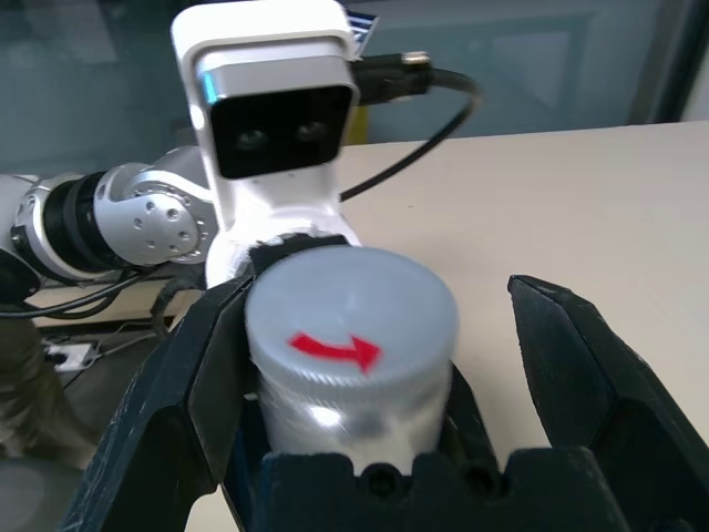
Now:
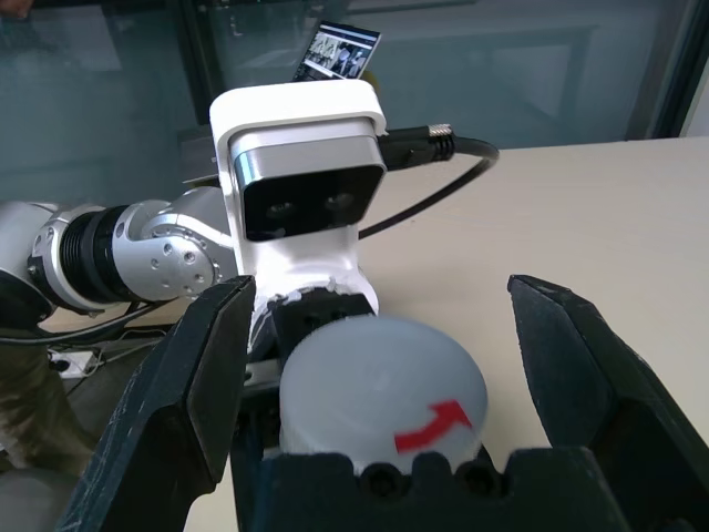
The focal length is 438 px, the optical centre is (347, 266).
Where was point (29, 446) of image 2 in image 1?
[26, 438]
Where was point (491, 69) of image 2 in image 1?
[489, 58]
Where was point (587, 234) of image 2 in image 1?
[586, 216]
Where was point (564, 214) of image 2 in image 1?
[562, 197]
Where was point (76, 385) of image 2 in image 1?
[74, 378]
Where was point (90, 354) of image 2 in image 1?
[88, 346]
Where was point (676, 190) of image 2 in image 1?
[676, 173]
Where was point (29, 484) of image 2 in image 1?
[21, 471]
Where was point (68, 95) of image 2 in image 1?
[62, 87]
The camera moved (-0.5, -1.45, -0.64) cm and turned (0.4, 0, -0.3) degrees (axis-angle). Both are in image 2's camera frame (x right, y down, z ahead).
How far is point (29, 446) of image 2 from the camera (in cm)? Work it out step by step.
Match in image 1: (26, 438)
Lens distortion: small
Corrected for the turn = (26, 438) rotated by (-0.4, 0, 0.3) degrees = (24, 440)
Disparity in y = 440 - 446 = -6 px, too small to triangulate
Estimated depth: about 78.2 cm
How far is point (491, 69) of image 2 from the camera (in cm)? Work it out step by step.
Match in image 1: (489, 58)
Lens distortion: small
Corrected for the turn = (489, 58) rotated by (-0.4, 0, 0.3) degrees = (490, 62)
Disparity in y = 62 - 69 = -7 px, too small to triangulate
Estimated depth: about 110.4 cm
